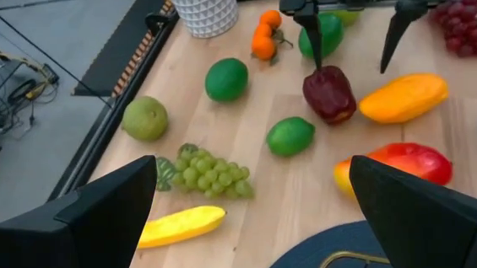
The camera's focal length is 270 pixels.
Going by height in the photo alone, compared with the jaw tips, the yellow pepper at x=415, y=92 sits higher.
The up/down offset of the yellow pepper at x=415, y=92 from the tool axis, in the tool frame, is 2.4 cm down.
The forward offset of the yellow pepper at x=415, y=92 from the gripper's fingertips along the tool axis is 24.0 cm.
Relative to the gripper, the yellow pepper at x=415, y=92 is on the right.
